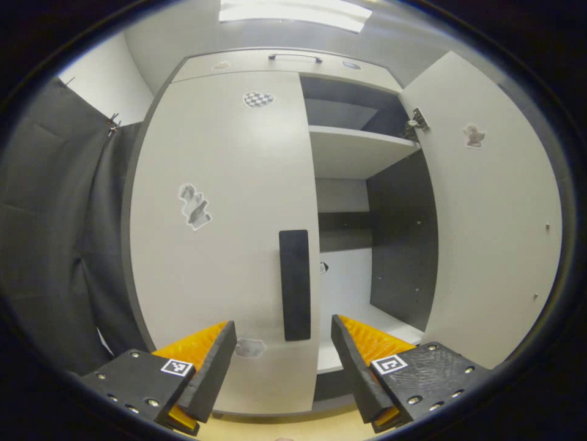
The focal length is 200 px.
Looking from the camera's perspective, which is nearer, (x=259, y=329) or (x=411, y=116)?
(x=259, y=329)

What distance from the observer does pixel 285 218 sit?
242 millimetres

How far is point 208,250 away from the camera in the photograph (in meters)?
0.22

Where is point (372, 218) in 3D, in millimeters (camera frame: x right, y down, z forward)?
(236, -6, 549)

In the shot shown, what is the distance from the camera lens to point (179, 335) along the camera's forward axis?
0.646 feet

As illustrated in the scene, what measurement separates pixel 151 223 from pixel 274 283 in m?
0.19

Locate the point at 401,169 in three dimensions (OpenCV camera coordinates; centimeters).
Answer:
(25.7, -13.6, 40.0)

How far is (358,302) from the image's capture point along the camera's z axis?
1.778 feet

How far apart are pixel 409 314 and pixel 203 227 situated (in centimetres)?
48.7

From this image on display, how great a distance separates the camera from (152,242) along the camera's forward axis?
20.8cm

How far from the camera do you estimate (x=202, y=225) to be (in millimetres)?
224

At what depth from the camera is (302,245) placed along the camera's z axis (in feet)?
0.66

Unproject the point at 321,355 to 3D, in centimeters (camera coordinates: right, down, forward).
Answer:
(6.3, 30.7, 30.3)

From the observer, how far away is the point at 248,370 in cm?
20.5

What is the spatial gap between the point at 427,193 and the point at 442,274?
0.597ft

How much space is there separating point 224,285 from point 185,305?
6.8 cm

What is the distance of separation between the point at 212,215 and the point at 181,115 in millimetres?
205

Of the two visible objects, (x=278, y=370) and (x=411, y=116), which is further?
(x=411, y=116)

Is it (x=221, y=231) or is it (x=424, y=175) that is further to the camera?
(x=424, y=175)

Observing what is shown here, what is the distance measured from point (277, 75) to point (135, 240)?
0.40 meters

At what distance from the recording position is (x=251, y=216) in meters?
0.24
